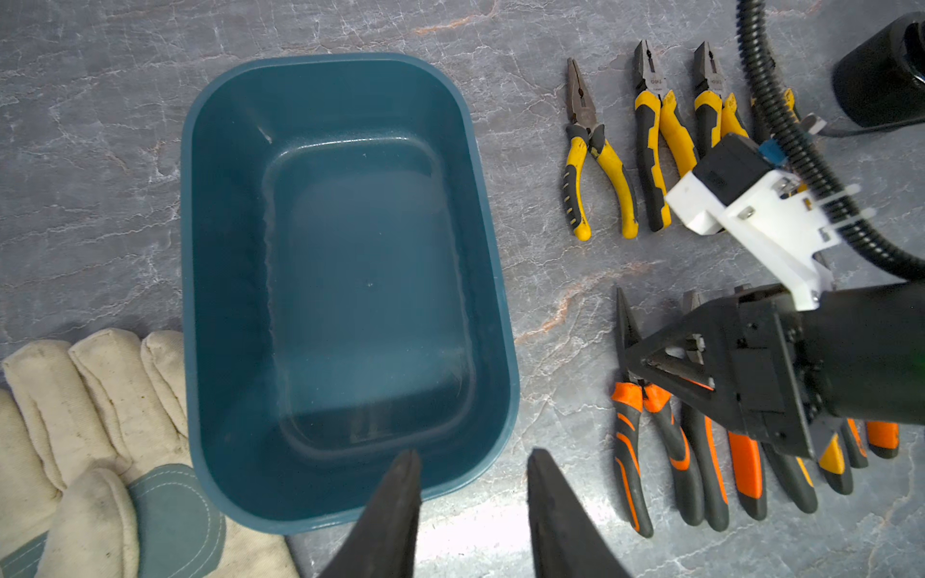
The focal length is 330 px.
What's the fingertip-to-target distance if the target is the orange-and-black-handled pliers at column 637, row 394? A rough figure will do.
roughly 19 centimeters
hmm, the dark teal plastic storage box at column 351, row 360... left of my hand or right?
left
Along the gripper's forward direction, how far do the fingertips have left to the dark teal plastic storage box at column 351, row 360? A rough figure will do.
roughly 12 centimeters
